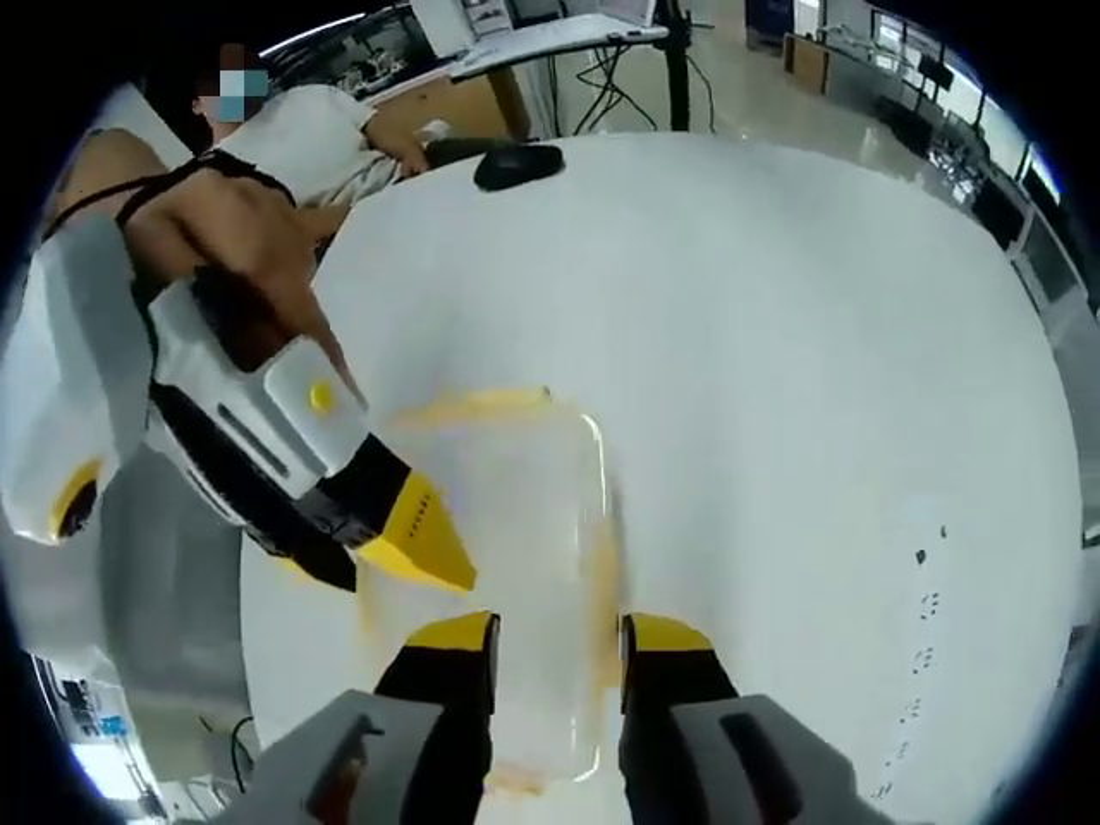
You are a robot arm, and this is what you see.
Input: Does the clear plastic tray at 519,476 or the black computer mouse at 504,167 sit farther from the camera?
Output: The black computer mouse.
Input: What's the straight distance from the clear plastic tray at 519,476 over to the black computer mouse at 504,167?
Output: 13 inches.
